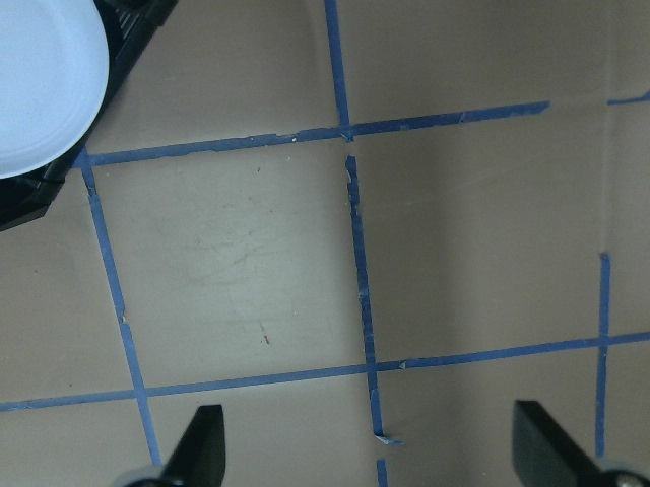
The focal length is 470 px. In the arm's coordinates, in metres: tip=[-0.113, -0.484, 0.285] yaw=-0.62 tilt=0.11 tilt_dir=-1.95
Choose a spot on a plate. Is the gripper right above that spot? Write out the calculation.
Plate: at (53, 40)
Where the gripper would land: (334, 238)
Gap right in the image ~ -0.230 m
Gap up in the image ~ 0.180 m
Image right, in the arm's axes = (cos(yaw), sin(yaw)) = (cos(-0.62), sin(-0.62)) = (0.814, -0.581)
Image up, in the arm's axes = (-sin(yaw), cos(yaw)) = (0.581, 0.814)
Move = gap right * image right + gap up * image up = -0.230 * (0.814, -0.581) + 0.180 * (0.581, 0.814) = (-0.083, 0.280) m
Target = tip + move = (-0.113, -0.484) + (-0.083, 0.280) = (-0.196, -0.204) m
Length of the move = sqrt((-0.083)**2 + 0.280**2) = 0.292 m
Lined up (within 0.02 m)? 0.292 >= 0.02, so no
